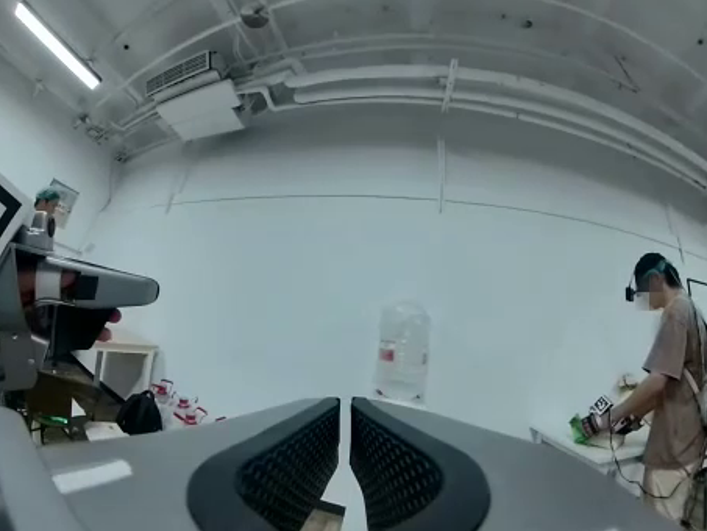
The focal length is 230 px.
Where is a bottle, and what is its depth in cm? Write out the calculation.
Position in the image: (401, 353)
Opposite edges: (378, 348), (428, 353)
Apparent size = sqrt((428 - 378)**2 + (353 - 348)**2) = 50 px
Actual size ~ 24.5 cm
Depth = focal length * actual size / apparent size = 230 * 24.5 / 50 = 112.7 cm
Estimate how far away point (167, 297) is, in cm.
176.6
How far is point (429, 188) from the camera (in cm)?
153.4
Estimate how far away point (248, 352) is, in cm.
148.0
